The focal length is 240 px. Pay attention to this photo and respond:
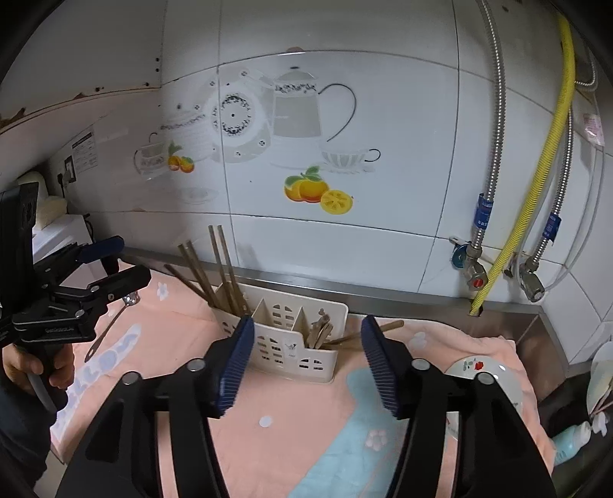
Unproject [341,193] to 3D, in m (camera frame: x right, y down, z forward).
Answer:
(0.050, -0.093, 0.316)

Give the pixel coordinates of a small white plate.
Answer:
(504, 381)

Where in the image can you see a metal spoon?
(94, 348)

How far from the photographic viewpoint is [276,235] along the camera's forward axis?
379mm

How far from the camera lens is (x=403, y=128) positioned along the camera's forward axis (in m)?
0.24

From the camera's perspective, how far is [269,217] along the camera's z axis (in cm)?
36.5

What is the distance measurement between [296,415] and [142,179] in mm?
522

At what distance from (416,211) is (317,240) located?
0.515ft

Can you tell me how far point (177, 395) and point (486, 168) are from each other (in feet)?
1.25

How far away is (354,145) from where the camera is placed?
274 mm

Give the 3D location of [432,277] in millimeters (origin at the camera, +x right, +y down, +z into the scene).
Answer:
(211, 29, 351)

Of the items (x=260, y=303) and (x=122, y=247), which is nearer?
(x=122, y=247)

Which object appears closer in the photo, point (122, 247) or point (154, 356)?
point (122, 247)

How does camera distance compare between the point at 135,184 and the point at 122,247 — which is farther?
the point at 135,184

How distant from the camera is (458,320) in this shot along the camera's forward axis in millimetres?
351

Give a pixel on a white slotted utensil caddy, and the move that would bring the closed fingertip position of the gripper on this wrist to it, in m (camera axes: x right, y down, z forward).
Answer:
(292, 337), offset (-0.018, 0.060, 0.158)

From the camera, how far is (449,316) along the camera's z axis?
353 mm

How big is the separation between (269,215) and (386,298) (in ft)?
0.76

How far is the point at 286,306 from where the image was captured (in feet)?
1.15

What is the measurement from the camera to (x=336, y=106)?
24.9 centimetres
